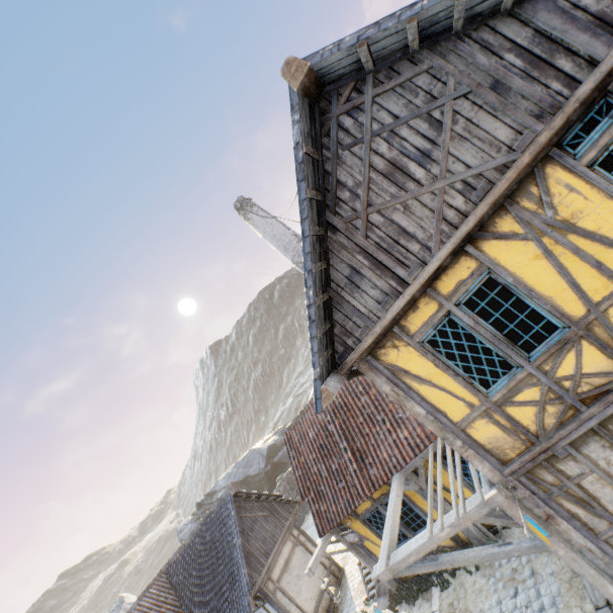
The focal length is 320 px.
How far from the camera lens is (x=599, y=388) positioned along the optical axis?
4.30m

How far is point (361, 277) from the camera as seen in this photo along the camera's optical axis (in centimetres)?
493

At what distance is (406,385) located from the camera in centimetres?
524

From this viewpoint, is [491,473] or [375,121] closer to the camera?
[375,121]

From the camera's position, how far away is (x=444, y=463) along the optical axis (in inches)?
334

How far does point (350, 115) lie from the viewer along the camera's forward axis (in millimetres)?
4533

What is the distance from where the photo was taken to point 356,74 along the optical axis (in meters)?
4.36

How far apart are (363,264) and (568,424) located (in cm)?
369

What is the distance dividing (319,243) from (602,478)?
5321 mm

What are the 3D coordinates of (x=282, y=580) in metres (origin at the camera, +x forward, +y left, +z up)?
(12.18, 0.88, -10.45)

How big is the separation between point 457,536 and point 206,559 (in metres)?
10.4

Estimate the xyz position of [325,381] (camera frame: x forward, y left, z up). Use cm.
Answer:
(491, -30, -115)

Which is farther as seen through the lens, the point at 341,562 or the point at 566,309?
the point at 341,562

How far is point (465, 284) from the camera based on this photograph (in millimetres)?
4631

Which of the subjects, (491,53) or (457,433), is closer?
(491,53)

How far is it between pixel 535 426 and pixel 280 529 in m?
12.7

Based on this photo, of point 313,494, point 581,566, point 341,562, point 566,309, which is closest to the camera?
point 566,309

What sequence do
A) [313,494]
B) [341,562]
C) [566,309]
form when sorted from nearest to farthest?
1. [566,309]
2. [313,494]
3. [341,562]

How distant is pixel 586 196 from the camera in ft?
13.0

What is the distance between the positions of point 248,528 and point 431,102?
596 inches

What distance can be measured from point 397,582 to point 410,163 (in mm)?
11800

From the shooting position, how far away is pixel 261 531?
1321cm

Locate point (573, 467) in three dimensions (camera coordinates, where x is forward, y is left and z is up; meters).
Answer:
(4.65, -3.93, -2.37)
